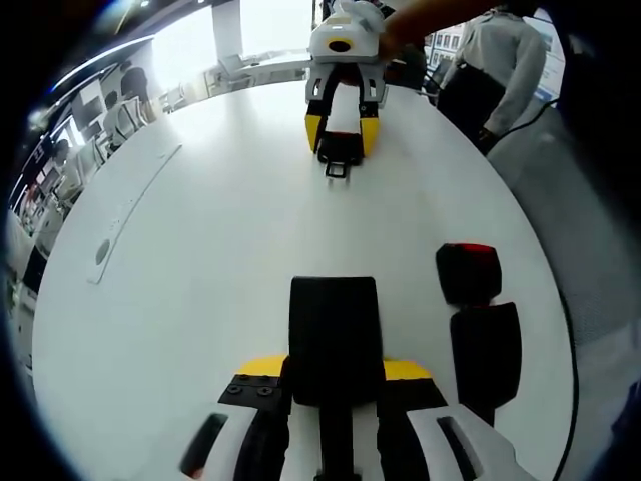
The camera sees the point at (504, 281) at a depth of 15.8 cm.
Between the point at (224, 96) and the point at (172, 319), the distance is 75.4 cm.
The estimated depth of the point at (172, 319) from the camera is 13.9 cm.
Compared with the point at (191, 365), the point at (181, 234) is farther from the lens by 6.4 cm.
The 3D distance between the point at (333, 136) and the point at (251, 192) comes to 11.6 cm.
In this photo, of the point at (224, 96) and the point at (251, 192), the one closer to the camera is the point at (251, 192).
The 3D distance between the point at (191, 365) and the point at (181, 234) comes to 13.4 cm.
The point at (333, 136) has a depth from the camera of 22.6 cm.
